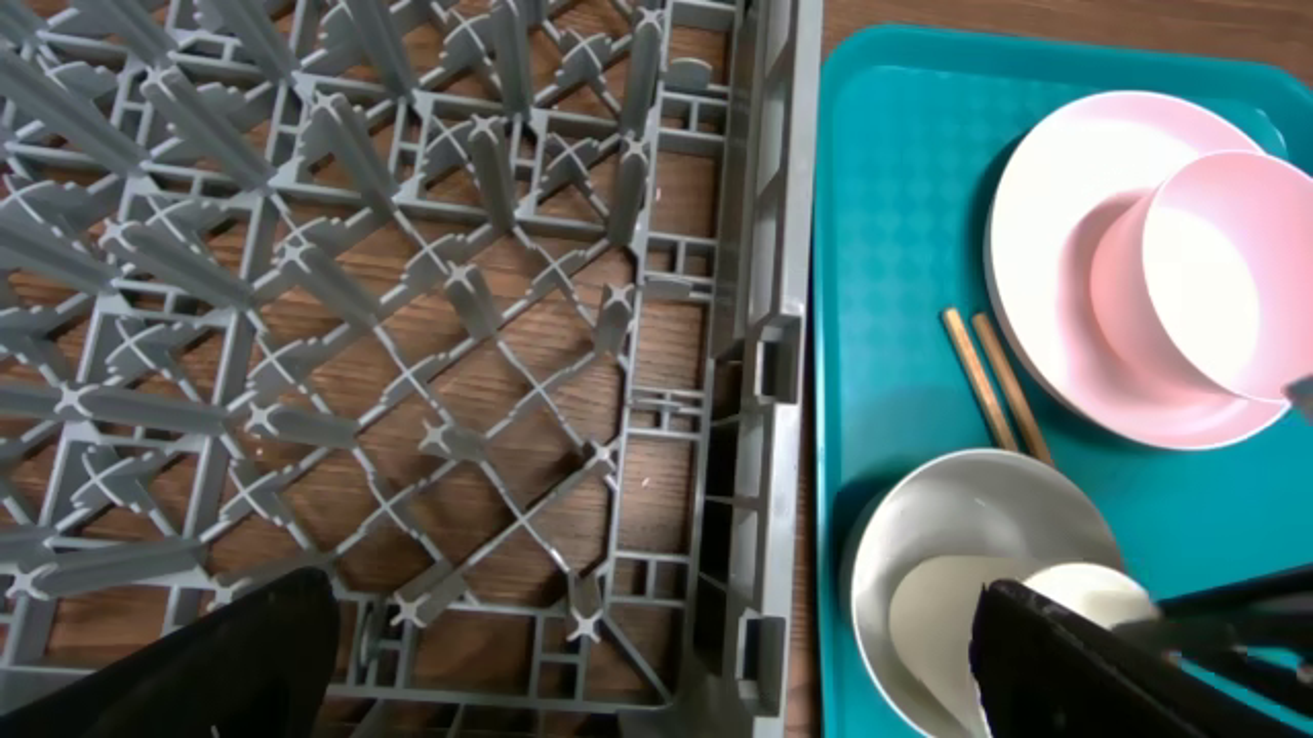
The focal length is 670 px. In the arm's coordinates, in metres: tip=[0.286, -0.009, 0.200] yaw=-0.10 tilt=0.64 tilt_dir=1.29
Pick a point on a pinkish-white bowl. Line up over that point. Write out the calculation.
Pinkish-white bowl: at (1231, 267)
Spot straight below the gripper: (592, 527)
Gap right in the image: about 0.335 m
Gap up in the image: about 0.135 m
Image right, in the arm's axes = (cos(yaw), sin(yaw)) = (cos(-0.10), sin(-0.10)) = (0.995, -0.100)
Image up, in the arm's axes = (-sin(yaw), cos(yaw)) = (0.100, 0.995)
Move = gap right * image right + gap up * image up = 0.335 * (0.995, -0.100) + 0.135 * (0.100, 0.995) = (0.347, 0.101) m
Target = tip + move = (0.286, -0.009) + (0.347, 0.101) = (0.633, 0.092) m
Distance to move = sqrt(0.347^2 + 0.101^2) = 0.361 m
Lined up already (within 0.02 m)? 0.361 >= 0.02, so no
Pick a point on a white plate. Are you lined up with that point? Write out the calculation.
White plate: at (1067, 308)
Spot straight below the gripper: (592, 527)
Gap right in the image: about 0.235 m
Gap up in the image: about 0.108 m
Image right, in the arm's axes = (cos(yaw), sin(yaw)) = (cos(-0.10), sin(-0.10)) = (0.995, -0.100)
Image up, in the arm's axes = (-sin(yaw), cos(yaw)) = (0.100, 0.995)
Move = gap right * image right + gap up * image up = 0.235 * (0.995, -0.100) + 0.108 * (0.100, 0.995) = (0.245, 0.084) m
Target = tip + move = (0.286, -0.009) + (0.245, 0.084) = (0.531, 0.075) m
Distance to move = sqrt(0.245^2 + 0.084^2) = 0.259 m
Lined up (within 0.02 m)? 0.259 >= 0.02, so no
